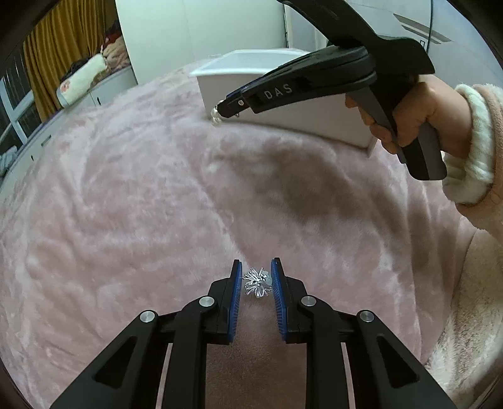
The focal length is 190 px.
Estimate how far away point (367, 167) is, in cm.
23.3
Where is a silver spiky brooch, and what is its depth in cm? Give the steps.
Pixel: (258, 282)
Edge pixels: (257, 270), (257, 298)
Span in the image = 298 − 270 = 28 px
Real span ≈ 2.3 cm
Depth = focal length × real span / span in the image = 190 × 2.3 / 28 = 15.6 cm
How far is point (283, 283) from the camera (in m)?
0.093
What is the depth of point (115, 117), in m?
0.328
